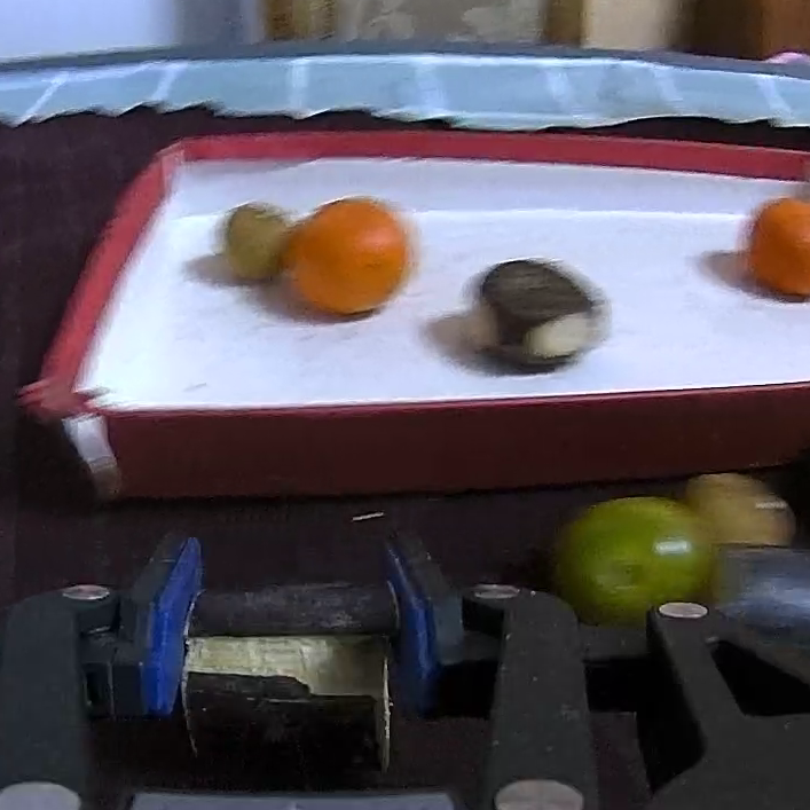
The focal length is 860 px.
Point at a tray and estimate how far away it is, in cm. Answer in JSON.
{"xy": [180, 377], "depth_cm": 26.7}
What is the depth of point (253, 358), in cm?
27.8
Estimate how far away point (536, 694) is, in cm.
7.8
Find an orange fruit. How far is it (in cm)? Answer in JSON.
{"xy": [345, 253], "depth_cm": 28.3}
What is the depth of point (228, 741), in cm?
12.6
